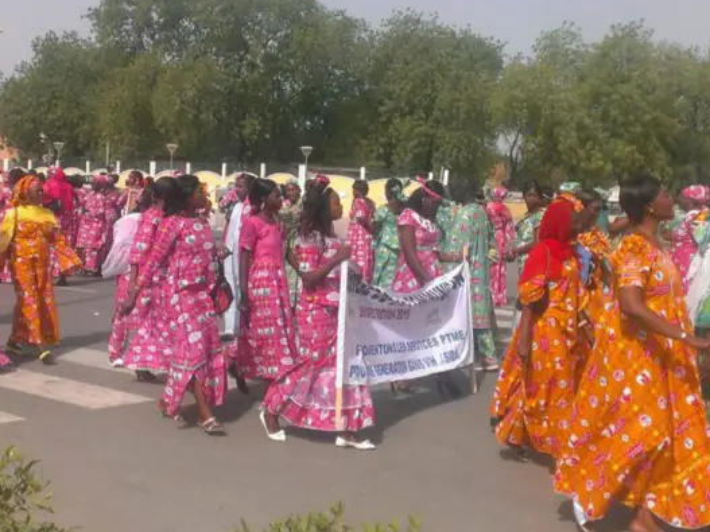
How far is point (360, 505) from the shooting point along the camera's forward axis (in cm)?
587

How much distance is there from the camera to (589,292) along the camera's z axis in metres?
6.36

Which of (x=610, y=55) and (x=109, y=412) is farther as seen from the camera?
(x=610, y=55)

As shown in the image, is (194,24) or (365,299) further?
(194,24)

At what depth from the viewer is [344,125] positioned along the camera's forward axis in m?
67.0

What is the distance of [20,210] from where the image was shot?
10.0 metres

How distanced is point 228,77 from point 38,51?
16453 millimetres

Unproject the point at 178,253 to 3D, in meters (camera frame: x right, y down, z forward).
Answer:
(-1.20, -0.08, 7.30)

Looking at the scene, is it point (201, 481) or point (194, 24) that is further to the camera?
point (194, 24)

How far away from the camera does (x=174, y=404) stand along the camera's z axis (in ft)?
24.5

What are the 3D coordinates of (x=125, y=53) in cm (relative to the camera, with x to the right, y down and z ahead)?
(-1430, -1331, 6673)

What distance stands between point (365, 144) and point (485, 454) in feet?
197

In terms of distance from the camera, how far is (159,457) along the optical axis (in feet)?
22.3

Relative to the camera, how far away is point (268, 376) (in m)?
8.02

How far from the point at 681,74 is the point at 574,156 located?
5.18 m

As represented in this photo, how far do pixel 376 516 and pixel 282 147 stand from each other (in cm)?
6204

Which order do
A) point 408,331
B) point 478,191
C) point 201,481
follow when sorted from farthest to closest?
point 478,191 → point 408,331 → point 201,481

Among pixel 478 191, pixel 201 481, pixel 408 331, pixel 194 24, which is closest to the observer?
pixel 201 481

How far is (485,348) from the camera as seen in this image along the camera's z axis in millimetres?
9984

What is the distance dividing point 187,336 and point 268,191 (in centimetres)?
119

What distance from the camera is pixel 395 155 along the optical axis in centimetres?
6545

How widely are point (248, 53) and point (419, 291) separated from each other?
189 feet

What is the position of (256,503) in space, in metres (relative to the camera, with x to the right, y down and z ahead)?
(-0.53, 1.29, 5.88)
